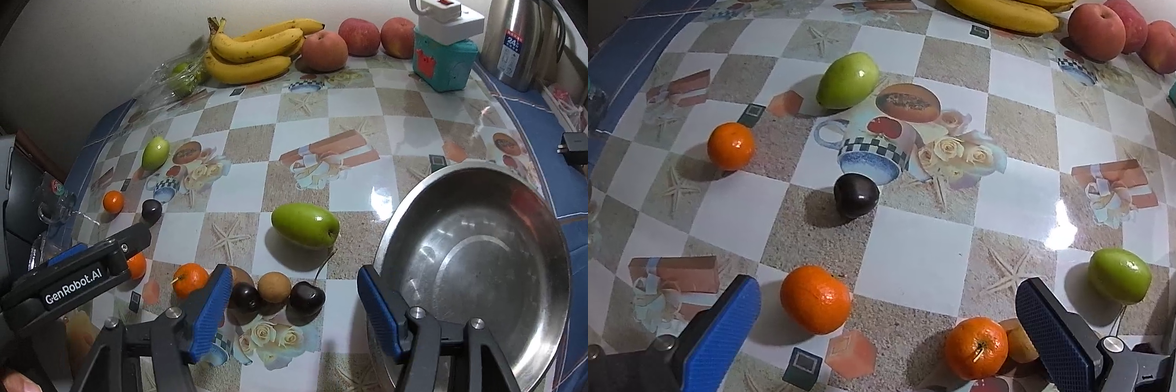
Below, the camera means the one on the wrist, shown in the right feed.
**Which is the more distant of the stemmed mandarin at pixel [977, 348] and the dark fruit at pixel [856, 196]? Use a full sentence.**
Ranking the stemmed mandarin at pixel [977, 348] and the dark fruit at pixel [856, 196] by depth, the farther comes out as the dark fruit.

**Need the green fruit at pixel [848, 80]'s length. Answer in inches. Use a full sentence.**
The estimated length of the green fruit at pixel [848, 80] is 2.1in.

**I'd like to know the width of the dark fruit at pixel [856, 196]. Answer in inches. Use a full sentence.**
The physical width of the dark fruit at pixel [856, 196] comes out to 1.1in.

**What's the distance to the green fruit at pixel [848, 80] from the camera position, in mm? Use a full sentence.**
The camera is separated from the green fruit at pixel [848, 80] by 220mm.

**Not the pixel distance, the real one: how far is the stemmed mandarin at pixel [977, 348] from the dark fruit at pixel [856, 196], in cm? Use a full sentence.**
Going straight from the stemmed mandarin at pixel [977, 348] to the dark fruit at pixel [856, 196] covers 11.5cm.

